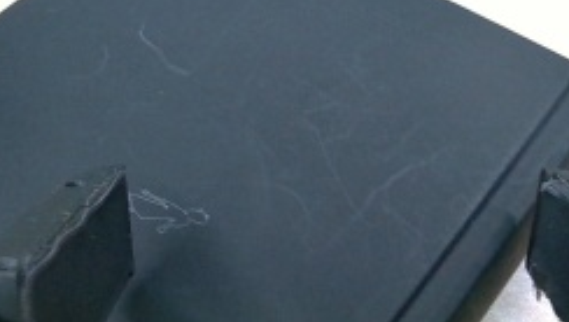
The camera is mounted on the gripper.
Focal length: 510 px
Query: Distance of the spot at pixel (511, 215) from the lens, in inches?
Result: 3.8
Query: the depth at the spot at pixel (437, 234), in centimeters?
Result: 9.5
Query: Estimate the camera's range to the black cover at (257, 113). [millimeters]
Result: 112
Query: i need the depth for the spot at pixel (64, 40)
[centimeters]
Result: 13.2
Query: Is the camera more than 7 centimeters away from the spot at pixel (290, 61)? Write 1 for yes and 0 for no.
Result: 1
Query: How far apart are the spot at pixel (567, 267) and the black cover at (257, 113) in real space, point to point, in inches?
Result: 2.6
